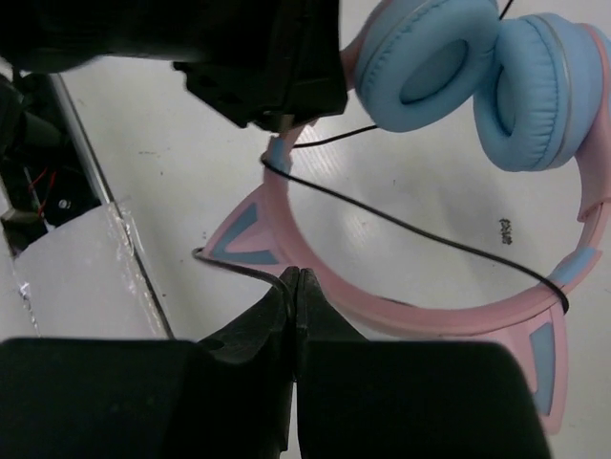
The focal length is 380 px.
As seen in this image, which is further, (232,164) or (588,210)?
(232,164)

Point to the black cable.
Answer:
(420,232)

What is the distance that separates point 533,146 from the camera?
0.624ft

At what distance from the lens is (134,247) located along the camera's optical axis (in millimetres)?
447

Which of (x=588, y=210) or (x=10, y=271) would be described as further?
(x=10, y=271)

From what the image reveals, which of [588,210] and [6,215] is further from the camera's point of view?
[6,215]

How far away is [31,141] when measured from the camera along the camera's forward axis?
423mm

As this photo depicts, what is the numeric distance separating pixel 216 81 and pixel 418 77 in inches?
4.31

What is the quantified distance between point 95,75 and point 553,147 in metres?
0.52

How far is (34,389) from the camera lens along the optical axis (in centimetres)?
3.1

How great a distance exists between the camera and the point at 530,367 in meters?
0.16

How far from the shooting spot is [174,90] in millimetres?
462

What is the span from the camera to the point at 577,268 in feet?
0.55

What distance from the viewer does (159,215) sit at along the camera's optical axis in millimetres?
448

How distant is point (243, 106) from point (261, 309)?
0.320ft

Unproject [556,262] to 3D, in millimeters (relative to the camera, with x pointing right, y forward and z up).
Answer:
(256, 393, -38)

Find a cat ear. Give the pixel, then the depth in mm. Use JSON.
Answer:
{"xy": [243, 240], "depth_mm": 200}

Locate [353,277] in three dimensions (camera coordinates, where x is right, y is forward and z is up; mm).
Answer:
(44, 415, -56)

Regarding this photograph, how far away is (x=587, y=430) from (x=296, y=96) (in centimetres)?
43.4
